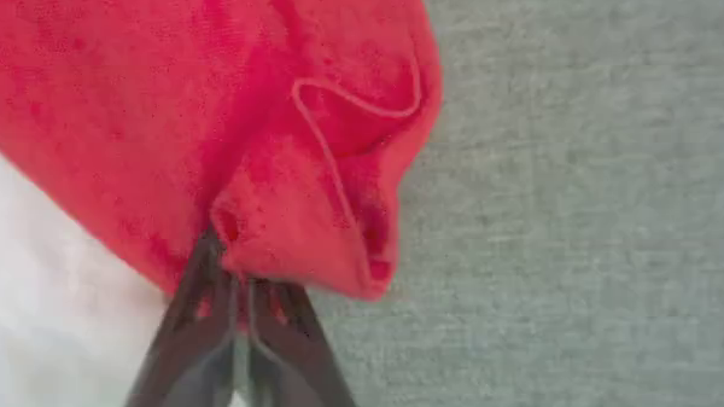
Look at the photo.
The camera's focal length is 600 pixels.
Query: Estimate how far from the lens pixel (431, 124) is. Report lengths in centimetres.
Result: roughly 9.6 centimetres
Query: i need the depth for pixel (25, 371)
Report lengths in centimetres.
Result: roughly 9.8 centimetres
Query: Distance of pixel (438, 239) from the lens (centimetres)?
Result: roughly 10.5 centimetres
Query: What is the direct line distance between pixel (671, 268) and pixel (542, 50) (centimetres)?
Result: roughly 4.1 centimetres
